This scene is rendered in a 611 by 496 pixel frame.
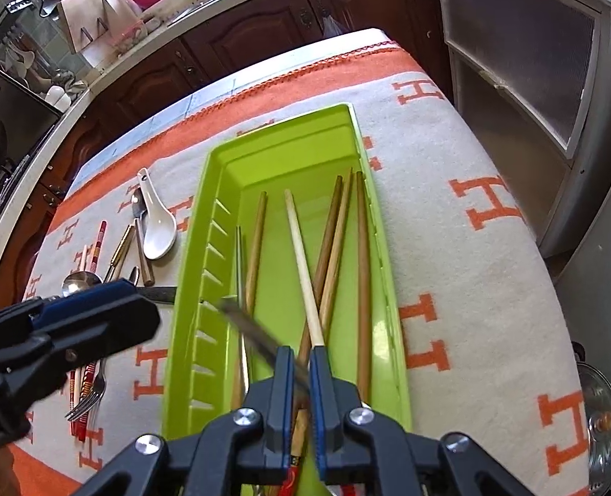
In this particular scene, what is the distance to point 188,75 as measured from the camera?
0.80m

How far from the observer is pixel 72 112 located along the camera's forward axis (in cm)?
65.9

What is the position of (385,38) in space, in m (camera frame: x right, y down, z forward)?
(0.115, -0.303, 0.366)

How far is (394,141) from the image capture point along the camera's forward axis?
237mm

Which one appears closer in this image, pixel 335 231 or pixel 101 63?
pixel 335 231

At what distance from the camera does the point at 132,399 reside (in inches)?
7.63

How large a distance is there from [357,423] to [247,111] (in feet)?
1.18

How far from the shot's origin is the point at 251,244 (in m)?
0.23

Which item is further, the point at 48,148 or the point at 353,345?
the point at 48,148

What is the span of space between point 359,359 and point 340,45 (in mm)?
430

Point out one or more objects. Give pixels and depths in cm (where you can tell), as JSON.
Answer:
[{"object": "fork", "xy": [87, 398], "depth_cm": 20.4}, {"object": "metal spoon", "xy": [247, 324]}, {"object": "pale chopstick", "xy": [301, 258], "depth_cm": 19.4}, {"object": "green tray", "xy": [277, 126], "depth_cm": 22.5}]

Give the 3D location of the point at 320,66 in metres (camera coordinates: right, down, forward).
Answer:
(0.020, -0.239, 0.360)

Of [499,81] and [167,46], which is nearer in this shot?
[499,81]

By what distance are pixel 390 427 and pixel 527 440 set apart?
3.98 inches

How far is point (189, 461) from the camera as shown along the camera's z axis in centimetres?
6.1

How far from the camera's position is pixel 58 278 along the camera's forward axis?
1.120 feet

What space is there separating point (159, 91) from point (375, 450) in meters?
1.05

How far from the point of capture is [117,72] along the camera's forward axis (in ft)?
2.38
